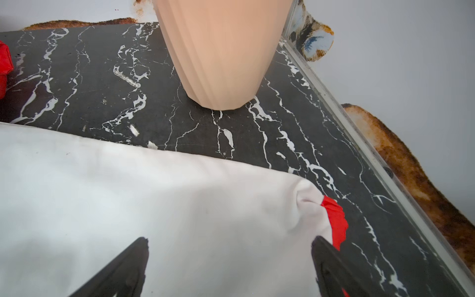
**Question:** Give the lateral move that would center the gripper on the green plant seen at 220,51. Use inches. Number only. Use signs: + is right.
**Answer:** -0.4

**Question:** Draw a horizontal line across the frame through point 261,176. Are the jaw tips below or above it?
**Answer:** below

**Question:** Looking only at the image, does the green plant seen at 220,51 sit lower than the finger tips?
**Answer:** no

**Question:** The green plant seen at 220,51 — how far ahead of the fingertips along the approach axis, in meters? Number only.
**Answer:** 0.099

